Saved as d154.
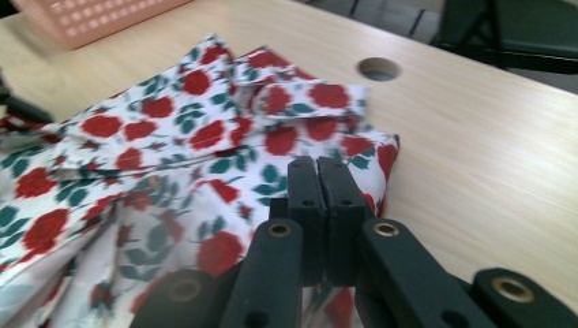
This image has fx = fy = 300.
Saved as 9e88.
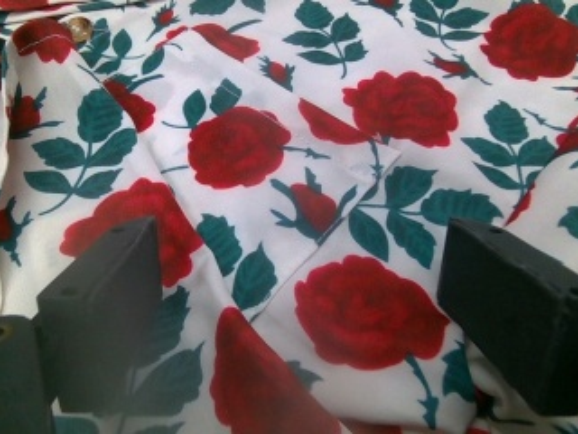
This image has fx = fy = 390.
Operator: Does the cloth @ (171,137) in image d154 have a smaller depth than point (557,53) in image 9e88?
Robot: No.
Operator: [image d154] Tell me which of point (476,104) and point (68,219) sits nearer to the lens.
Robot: Point (68,219).
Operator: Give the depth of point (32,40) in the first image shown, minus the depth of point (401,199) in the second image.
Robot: 0.310 m.
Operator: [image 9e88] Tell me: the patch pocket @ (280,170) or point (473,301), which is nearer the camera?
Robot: Point (473,301).
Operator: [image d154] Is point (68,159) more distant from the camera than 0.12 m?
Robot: Yes.
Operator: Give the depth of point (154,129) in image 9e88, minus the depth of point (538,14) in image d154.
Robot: -0.697 m.
